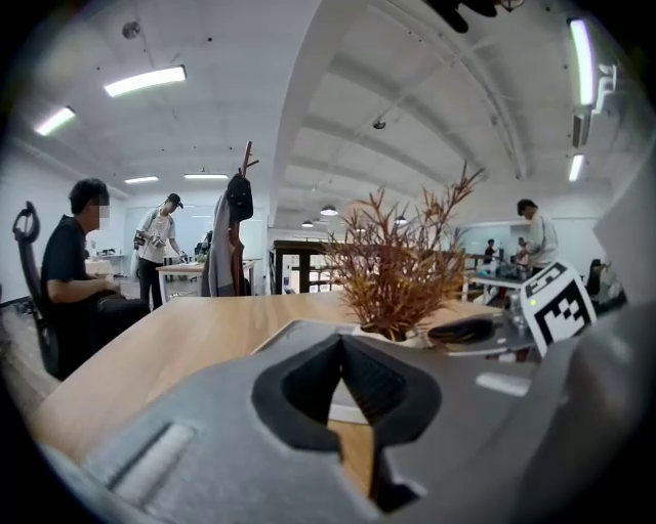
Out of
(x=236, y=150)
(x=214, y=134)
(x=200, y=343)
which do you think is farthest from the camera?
(x=236, y=150)

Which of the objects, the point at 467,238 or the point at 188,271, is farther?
the point at 467,238

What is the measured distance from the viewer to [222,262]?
2.591ft

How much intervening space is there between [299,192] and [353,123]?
3.051 m

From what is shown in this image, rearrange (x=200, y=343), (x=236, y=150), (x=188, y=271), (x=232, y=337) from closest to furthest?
(x=200, y=343)
(x=232, y=337)
(x=188, y=271)
(x=236, y=150)

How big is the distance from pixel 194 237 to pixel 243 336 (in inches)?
199.77

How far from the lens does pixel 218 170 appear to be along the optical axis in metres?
3.470

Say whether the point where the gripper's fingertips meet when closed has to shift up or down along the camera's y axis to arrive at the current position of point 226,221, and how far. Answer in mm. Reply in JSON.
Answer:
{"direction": "up", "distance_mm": 285}

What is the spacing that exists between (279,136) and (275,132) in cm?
214.5

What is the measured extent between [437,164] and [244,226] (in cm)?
592.5

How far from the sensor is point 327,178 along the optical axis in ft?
14.230

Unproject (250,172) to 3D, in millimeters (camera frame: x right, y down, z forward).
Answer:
(-2376, -2597, 3886)

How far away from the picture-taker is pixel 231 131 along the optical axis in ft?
7.763

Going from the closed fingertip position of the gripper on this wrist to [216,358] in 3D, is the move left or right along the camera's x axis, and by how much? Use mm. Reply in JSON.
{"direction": "left", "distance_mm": 228}

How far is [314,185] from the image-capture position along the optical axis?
15.818 ft

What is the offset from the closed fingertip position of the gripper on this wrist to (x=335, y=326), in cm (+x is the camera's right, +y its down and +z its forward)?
(0.4, 12.0, 26.9)

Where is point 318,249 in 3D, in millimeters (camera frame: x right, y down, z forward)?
(-72, -61, 855)

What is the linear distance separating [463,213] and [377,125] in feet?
15.739

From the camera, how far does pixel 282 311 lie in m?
0.493

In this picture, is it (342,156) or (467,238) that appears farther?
(467,238)

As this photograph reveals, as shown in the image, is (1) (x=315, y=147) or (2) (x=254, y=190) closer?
(1) (x=315, y=147)

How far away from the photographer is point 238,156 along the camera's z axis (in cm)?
316.5

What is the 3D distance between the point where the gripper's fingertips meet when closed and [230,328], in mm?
385

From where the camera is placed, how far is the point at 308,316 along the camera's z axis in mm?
467

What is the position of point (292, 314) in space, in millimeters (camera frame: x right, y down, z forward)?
(-125, 178, 476)

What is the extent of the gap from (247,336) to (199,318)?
19.3 cm

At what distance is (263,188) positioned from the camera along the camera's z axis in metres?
4.433
